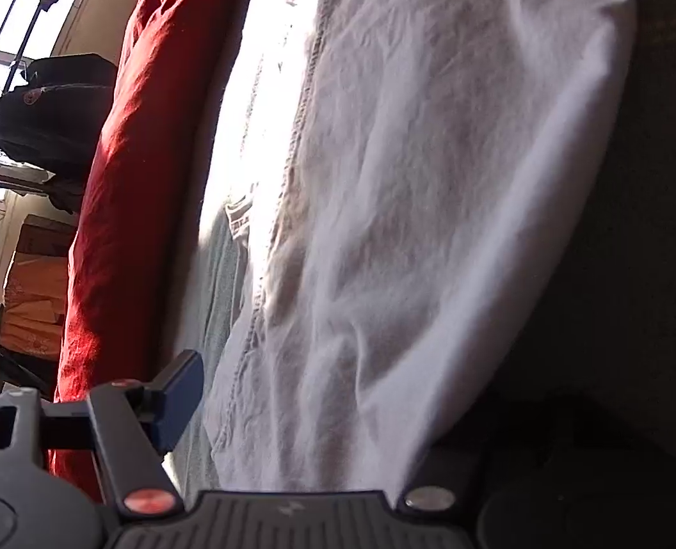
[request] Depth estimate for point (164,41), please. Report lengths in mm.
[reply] About 581 mm.
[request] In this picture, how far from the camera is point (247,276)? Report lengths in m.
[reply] About 0.303 m.
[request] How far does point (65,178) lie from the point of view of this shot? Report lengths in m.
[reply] About 1.617 m.
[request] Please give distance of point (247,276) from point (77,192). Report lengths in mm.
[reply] About 1693 mm.
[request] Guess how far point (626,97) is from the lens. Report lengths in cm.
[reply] About 9.7 cm.
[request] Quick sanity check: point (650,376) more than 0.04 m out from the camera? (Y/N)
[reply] Y.
